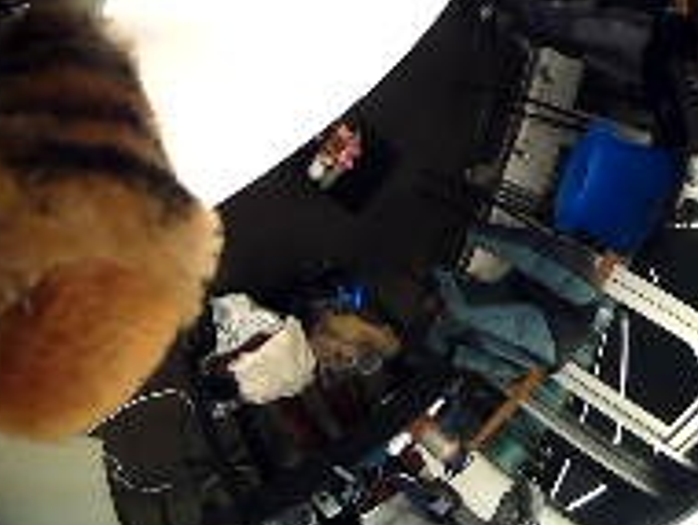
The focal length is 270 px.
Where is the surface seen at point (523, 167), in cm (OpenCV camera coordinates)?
(141.7, -75.0, 184.4)

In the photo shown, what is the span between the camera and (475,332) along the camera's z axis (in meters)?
1.17

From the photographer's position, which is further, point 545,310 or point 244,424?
point 244,424

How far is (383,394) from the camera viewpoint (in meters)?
2.51

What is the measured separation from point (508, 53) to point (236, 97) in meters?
2.05

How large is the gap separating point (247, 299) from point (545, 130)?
2288 millimetres

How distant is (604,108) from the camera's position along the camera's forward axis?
50.89 inches

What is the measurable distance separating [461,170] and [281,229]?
124.4 cm

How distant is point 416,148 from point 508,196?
3.503 ft

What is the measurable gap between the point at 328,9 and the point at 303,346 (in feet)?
3.69

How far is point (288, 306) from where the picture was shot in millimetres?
1207

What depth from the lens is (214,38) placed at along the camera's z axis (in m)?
0.15

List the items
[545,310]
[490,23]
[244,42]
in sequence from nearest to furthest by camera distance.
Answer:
1. [244,42]
2. [545,310]
3. [490,23]

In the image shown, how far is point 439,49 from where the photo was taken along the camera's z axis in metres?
1.06

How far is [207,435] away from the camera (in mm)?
817

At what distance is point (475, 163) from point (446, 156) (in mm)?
366

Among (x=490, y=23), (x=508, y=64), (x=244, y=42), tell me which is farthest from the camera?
(x=508, y=64)

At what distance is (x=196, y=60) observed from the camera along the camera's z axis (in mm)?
153

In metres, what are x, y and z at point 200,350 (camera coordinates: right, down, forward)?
(-0.659, 0.401, 1.134)

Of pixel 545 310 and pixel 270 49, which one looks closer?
pixel 270 49

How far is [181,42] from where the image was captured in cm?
13.9

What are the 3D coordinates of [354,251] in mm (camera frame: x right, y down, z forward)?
(28, -57, 1456)
